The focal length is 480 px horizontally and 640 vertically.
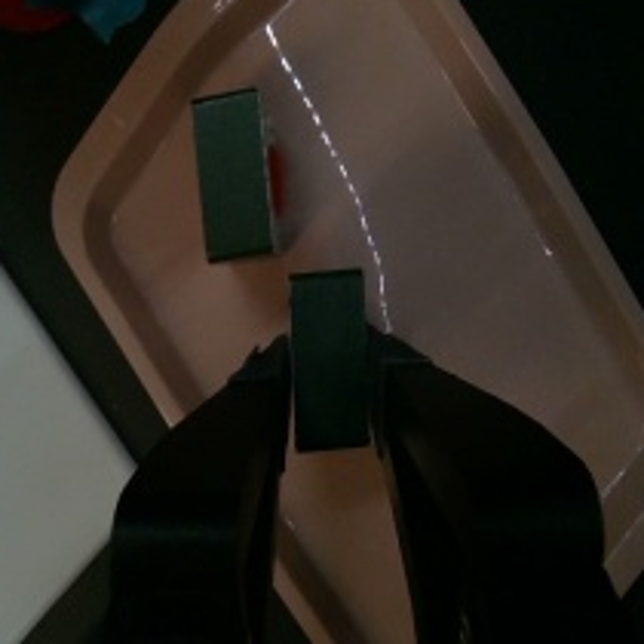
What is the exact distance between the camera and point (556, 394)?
182 mm

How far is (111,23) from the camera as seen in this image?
0.552 feet

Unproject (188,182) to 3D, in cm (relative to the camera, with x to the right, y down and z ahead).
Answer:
(-4.9, -3.8, 17.2)

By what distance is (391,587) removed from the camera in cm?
18.5

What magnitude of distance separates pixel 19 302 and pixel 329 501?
128 millimetres

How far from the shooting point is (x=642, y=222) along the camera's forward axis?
7.09 inches

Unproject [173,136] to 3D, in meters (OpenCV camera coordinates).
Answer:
(-0.054, -0.050, 0.170)

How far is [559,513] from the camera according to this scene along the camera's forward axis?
7.3 cm

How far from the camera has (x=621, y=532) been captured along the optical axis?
0.595 ft

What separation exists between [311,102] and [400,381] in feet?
0.321

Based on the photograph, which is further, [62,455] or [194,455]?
[62,455]

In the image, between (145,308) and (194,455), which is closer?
(194,455)

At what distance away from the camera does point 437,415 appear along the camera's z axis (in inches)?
3.66

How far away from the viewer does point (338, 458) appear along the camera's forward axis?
181 millimetres

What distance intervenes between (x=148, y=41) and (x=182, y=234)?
51 mm

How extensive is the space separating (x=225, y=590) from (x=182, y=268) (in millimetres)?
119

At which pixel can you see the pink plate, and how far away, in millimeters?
[476,246], 178 millimeters

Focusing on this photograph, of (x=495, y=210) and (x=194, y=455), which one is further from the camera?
(x=495, y=210)
